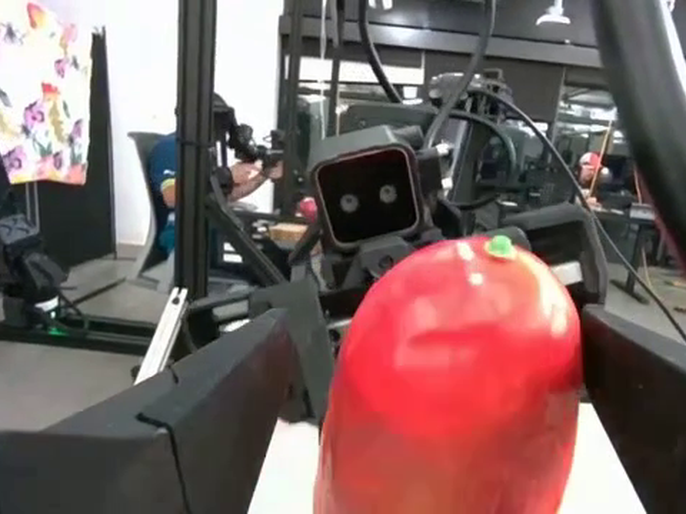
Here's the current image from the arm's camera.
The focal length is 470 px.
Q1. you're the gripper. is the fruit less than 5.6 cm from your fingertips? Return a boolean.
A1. true

